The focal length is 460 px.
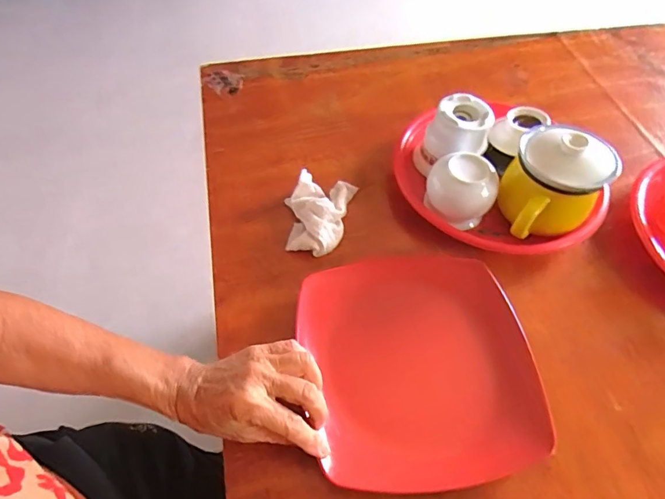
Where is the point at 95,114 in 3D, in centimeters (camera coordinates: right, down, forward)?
(-84.1, -48.1, 161.0)

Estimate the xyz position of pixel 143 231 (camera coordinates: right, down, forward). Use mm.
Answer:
(-474, -46, 1138)

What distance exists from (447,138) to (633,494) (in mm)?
377

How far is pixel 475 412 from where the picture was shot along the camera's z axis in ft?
1.331

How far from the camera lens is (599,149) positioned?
0.456 meters

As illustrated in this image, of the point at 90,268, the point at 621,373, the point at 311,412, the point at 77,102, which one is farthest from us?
the point at 77,102

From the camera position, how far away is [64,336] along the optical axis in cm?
34.6

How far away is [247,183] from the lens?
557mm

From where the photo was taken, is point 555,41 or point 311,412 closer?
point 311,412

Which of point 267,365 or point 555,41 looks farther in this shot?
point 555,41

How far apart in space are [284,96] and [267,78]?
6.8 cm

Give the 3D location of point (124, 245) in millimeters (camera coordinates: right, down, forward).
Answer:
(-518, -11, 1132)

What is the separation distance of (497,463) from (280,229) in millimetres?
307

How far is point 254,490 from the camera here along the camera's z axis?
36.5 centimetres

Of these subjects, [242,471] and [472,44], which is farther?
[472,44]

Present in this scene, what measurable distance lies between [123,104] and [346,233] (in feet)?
4.543

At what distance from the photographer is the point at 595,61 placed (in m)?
0.746

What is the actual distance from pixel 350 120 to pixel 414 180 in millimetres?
144

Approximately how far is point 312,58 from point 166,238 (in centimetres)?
63.6

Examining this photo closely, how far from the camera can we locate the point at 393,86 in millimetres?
680

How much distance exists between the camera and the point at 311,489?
36.9 centimetres

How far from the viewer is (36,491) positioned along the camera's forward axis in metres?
0.275

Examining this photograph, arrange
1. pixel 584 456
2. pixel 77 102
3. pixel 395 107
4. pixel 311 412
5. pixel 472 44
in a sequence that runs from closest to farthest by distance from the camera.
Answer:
pixel 311 412, pixel 584 456, pixel 395 107, pixel 472 44, pixel 77 102
